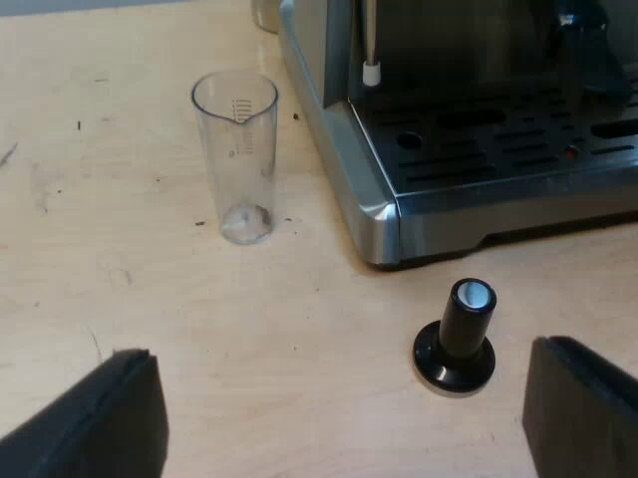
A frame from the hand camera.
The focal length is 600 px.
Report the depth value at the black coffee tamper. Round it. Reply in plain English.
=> Looks like 35 cm.
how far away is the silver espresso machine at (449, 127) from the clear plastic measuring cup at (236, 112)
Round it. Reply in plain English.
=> Close to 16 cm.
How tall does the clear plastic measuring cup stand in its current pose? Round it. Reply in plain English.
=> It's 11 cm tall.
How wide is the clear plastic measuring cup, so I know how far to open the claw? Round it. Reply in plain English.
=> I'd say 4 cm.
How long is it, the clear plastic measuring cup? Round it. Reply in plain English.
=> Estimated 12 cm.
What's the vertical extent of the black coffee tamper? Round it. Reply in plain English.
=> Its top is 7 cm up.
